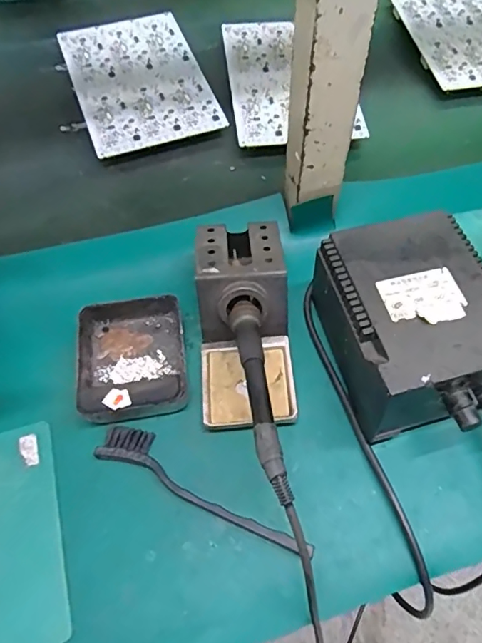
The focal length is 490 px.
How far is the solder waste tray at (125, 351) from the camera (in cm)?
37.7
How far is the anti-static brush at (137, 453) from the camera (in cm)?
34.4
